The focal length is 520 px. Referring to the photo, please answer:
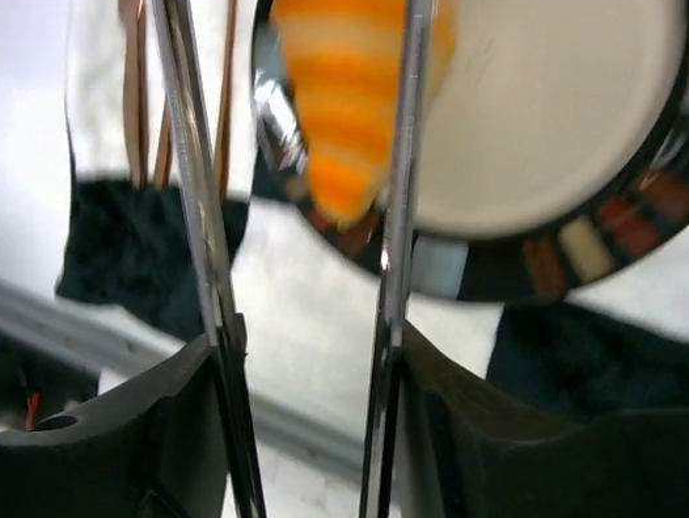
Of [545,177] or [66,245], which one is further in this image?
[66,245]

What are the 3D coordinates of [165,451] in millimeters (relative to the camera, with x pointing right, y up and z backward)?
(-28, -30, -80)

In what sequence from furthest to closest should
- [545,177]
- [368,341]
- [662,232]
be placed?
[368,341]
[545,177]
[662,232]

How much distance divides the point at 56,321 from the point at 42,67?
0.197 meters

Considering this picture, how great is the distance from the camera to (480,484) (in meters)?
0.056

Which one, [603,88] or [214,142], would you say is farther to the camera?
[214,142]

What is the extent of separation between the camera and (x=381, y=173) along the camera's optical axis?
9.43 inches

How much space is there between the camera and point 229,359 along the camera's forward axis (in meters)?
0.126

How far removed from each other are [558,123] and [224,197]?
189 mm

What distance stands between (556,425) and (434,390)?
0.024 meters

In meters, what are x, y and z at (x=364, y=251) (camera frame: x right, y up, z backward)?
(0.010, 0.004, -0.264)

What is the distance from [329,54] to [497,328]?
150 mm

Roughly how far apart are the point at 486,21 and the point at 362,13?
0.063 metres

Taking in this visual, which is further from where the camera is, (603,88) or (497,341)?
(497,341)

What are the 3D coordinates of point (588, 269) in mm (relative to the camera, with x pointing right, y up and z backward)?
(102, -4, -218)

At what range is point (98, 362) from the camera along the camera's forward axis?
400 millimetres

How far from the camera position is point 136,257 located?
1.142 feet

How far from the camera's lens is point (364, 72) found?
211 millimetres

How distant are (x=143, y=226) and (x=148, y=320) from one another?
65 mm

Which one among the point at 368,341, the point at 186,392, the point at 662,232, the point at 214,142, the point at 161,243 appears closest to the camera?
the point at 186,392

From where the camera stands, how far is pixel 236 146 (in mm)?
305

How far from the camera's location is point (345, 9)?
205mm

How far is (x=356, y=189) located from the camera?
0.791ft
